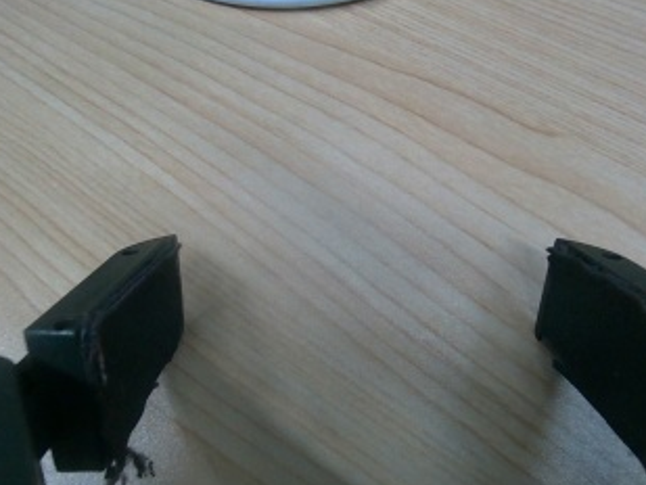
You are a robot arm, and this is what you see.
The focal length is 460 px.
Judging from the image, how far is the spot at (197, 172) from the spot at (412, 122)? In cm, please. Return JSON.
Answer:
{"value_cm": 6.7}
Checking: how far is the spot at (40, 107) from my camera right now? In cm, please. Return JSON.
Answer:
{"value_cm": 14.3}
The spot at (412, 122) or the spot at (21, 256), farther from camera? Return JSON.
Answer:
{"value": "spot at (412, 122)"}
